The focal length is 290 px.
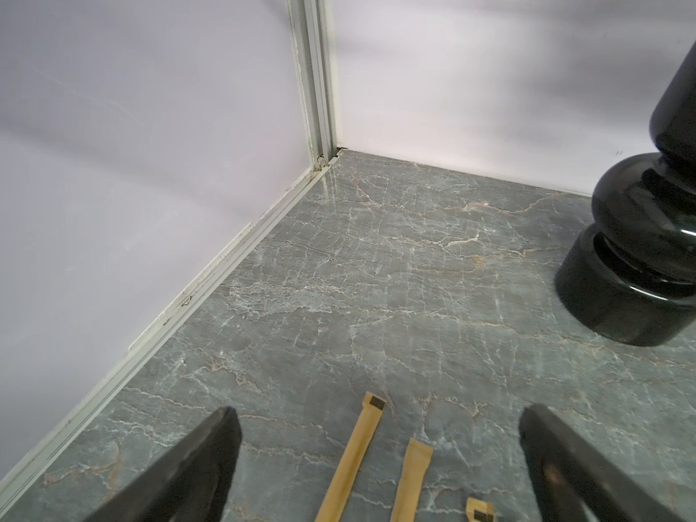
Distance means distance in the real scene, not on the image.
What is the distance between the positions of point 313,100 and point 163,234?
0.267 meters

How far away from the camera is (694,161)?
0.136 meters

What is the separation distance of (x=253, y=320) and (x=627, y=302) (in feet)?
0.929

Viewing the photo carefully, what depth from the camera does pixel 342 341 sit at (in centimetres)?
23.4

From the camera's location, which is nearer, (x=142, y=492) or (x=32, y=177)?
(x=142, y=492)

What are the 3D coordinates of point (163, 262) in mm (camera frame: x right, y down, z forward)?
(-175, 1, 298)

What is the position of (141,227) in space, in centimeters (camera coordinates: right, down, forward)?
(-17.9, -2.8, 27.4)

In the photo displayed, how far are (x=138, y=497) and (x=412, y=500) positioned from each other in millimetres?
148

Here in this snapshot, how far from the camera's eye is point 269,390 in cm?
21.4

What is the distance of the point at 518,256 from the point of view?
279 mm

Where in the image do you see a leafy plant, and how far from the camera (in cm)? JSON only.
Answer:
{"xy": [676, 216], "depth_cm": 15.3}

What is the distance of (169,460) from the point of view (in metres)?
0.074

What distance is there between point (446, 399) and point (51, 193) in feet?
0.983

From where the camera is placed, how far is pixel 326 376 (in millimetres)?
217

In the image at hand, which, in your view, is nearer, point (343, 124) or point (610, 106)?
point (610, 106)

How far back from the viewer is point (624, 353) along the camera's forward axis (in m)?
0.206

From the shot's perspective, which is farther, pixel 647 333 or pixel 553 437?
pixel 647 333

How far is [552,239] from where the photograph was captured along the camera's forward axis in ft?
0.955
